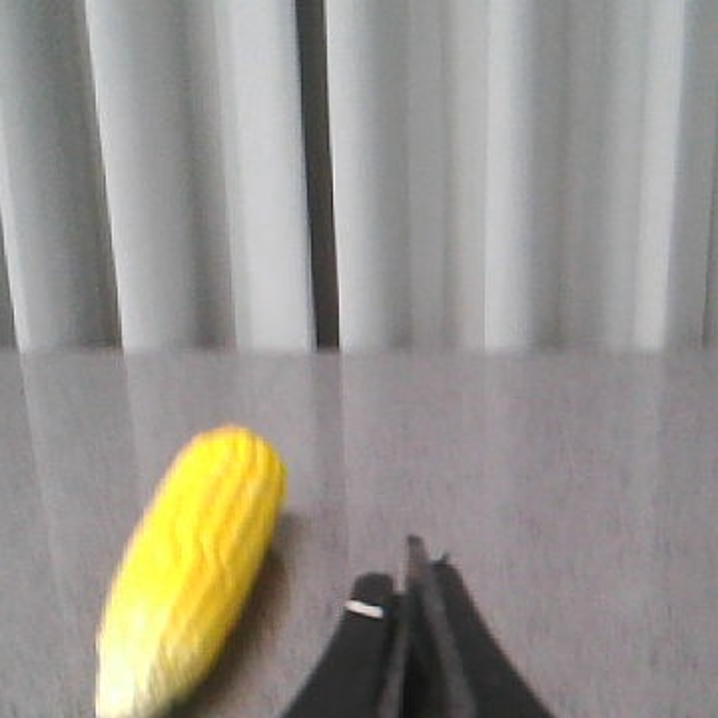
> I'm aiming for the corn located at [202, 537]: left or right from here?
Left, that's it.
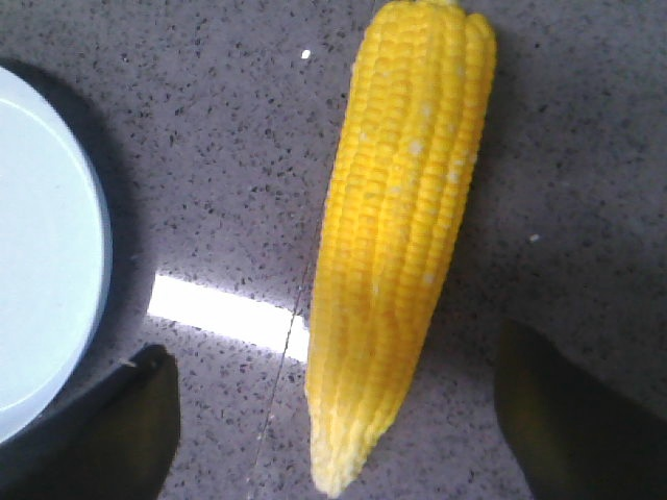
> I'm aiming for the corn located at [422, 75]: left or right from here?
Right, that's it.
